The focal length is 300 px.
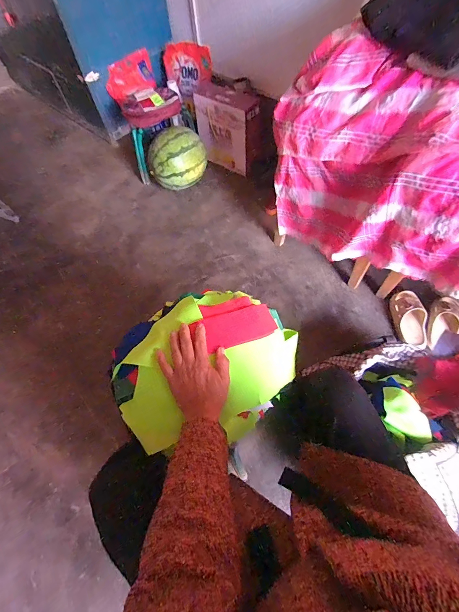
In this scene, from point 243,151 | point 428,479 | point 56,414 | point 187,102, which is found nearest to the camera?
point 428,479

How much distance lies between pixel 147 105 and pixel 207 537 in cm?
157.0

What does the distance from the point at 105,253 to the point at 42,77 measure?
4.182 feet

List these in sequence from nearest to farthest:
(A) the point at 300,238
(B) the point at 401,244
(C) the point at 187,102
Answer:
(B) the point at 401,244 < (A) the point at 300,238 < (C) the point at 187,102

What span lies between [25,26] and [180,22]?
0.794 meters

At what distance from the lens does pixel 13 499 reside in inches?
32.03

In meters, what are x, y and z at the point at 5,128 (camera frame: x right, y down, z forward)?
(-1.382, -1.097, 1.849)

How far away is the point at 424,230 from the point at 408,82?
0.332 metres

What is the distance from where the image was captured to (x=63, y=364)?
1003 millimetres

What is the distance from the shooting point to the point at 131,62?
1.457m

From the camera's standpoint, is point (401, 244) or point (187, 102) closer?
point (401, 244)

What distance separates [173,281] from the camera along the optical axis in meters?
1.161

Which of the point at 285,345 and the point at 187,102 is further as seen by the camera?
the point at 187,102

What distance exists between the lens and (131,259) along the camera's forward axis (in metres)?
1.216

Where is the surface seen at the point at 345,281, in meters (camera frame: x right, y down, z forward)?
(0.437, -0.094, 1.129)

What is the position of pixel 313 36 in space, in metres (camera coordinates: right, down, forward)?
(0.337, -1.078, 1.199)

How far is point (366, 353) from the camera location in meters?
0.847

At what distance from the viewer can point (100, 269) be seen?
3.881ft

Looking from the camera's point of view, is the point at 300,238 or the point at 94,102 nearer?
the point at 300,238

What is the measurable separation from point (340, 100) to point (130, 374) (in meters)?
0.819

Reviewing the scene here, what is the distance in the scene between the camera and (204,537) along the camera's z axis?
13.16 inches

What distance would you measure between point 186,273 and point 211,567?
3.178ft

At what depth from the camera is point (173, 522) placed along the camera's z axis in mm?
344
